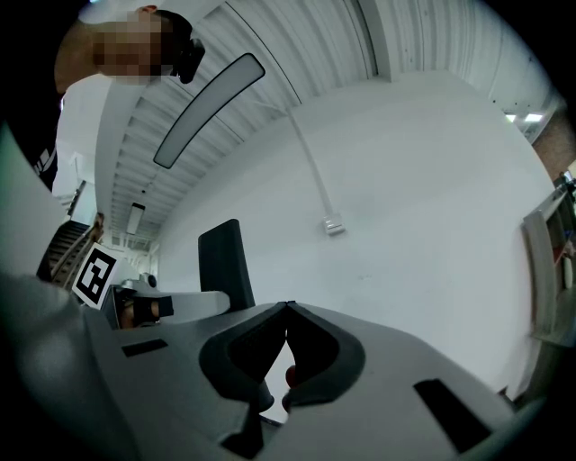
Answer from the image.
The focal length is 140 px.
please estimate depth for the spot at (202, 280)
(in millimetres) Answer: about 157 millimetres
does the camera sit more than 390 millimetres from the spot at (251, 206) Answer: yes
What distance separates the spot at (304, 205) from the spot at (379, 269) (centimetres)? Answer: about 49.8 centimetres
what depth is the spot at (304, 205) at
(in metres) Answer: about 0.759 metres
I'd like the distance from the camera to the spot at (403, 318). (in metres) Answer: about 0.402 metres
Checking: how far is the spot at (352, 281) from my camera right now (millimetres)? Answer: about 550 millimetres
